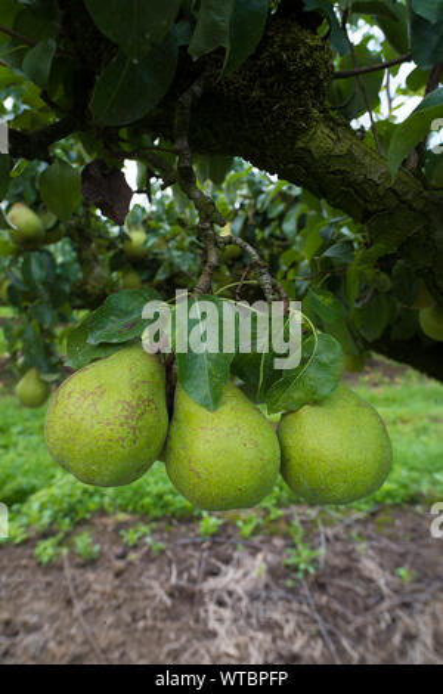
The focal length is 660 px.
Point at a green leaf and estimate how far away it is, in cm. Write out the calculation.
Position in the image: (133, 84)
Edges: (95, 118), (176, 47)
Span in pixels = √((176 − 95)² + (118 − 47)²) = 108 px
True span ≈ 6.6 cm
Distance from the camera = focal length × true span ÷ span in pixels = 660 × 6.6 ÷ 108 = 40.3 cm
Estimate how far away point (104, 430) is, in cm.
39.7
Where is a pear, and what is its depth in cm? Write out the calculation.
Position in the image: (110, 418)
Edges: (77, 477), (146, 353)
Span in pixels = √((146 − 77)² + (477 − 353)²) = 142 px
True span ≈ 8.8 cm
Distance from the camera = focal length × true span ÷ span in pixels = 660 × 8.8 ÷ 142 = 40.9 cm
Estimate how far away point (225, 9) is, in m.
0.366
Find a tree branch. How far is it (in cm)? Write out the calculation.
Position in the image: (371, 68)
Edges: (332, 77), (411, 58)
Span in pixels = √((411 − 332)² + (77 − 58)²) = 81 px
True span ≈ 6.4 cm
Distance from the camera = focal length × true span ÷ span in pixels = 660 × 6.4 ÷ 81 = 52.1 cm
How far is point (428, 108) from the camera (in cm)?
36.9
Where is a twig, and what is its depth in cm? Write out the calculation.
Position in the image: (192, 185)
Edges: (183, 93), (210, 291)
Span in pixels = √((210 − 183)² + (291 − 93)²) = 200 px
True span ≈ 13.1 cm
Distance from the camera = focal length × true span ÷ span in pixels = 660 × 13.1 ÷ 200 = 43.2 cm
